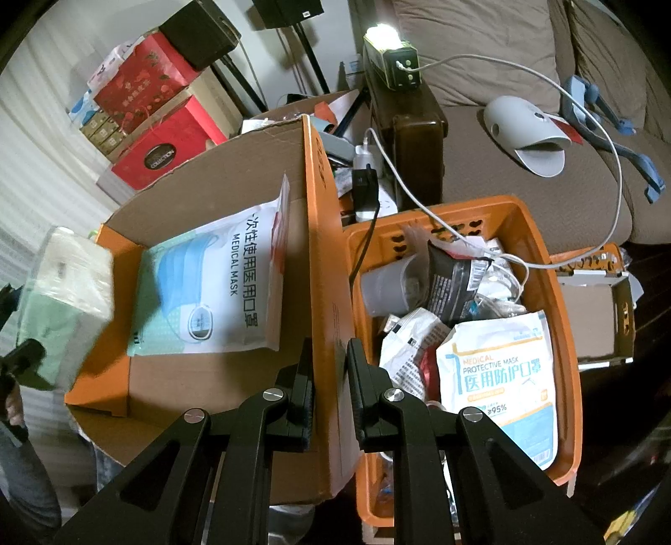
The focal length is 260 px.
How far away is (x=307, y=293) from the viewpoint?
20.8 cm

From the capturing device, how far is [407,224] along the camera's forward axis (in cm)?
28.1

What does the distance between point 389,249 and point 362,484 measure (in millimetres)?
263

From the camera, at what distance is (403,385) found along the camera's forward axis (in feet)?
0.725

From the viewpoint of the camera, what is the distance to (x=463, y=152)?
44.0 cm

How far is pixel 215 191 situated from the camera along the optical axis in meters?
0.237

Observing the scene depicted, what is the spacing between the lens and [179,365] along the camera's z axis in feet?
0.712

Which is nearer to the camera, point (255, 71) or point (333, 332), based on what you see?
point (333, 332)

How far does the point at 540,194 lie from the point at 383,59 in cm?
37.6

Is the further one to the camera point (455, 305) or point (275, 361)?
point (455, 305)

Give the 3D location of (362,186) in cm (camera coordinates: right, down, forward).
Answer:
(5.3, -14.9, 39.7)

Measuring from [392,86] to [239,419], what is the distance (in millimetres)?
463

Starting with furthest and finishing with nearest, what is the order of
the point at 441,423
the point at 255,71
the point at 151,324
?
the point at 255,71
the point at 151,324
the point at 441,423

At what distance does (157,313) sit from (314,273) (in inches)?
8.85

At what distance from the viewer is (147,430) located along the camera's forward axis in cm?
18.9

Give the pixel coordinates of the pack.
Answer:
[63, 293]

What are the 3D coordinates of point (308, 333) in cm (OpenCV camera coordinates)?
(-1.6, 4.2, 19.5)

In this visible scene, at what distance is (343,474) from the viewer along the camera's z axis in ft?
0.291
